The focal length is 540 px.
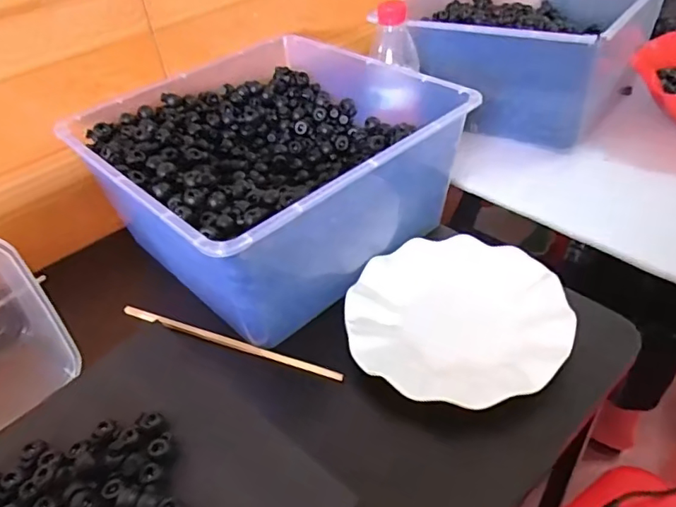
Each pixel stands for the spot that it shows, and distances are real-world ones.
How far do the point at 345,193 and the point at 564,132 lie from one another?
352 mm

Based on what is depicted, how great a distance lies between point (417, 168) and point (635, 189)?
274mm

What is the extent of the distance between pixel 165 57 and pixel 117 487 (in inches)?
17.46

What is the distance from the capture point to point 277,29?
0.686 metres

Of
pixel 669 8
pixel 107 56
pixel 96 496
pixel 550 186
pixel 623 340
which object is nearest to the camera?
pixel 96 496

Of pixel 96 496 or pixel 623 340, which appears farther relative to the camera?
pixel 623 340

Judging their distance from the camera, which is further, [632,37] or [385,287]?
[632,37]

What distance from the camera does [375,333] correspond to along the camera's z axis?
45.8 centimetres

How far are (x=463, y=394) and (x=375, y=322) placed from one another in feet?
0.334

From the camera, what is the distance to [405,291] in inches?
19.60

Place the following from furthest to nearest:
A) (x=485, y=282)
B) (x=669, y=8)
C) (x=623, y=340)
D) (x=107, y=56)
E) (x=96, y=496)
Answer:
(x=669, y=8), (x=107, y=56), (x=485, y=282), (x=623, y=340), (x=96, y=496)

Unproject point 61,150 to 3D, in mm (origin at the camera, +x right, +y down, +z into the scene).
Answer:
(-293, -109, 575)

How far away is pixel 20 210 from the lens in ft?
1.845

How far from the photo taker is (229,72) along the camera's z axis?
0.639 m

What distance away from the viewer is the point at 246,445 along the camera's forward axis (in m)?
0.393

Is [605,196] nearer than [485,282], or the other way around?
[485,282]

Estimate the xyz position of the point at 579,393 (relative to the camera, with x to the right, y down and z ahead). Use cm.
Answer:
(18.5, 10.7, 41.2)

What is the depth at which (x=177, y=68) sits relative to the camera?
61.8cm

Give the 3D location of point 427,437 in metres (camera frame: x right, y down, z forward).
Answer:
(0.068, 0.140, 0.410)

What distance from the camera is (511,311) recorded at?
0.473 meters

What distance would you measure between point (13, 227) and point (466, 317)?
46.7 cm

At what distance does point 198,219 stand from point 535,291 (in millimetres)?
303

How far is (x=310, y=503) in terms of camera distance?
379 mm
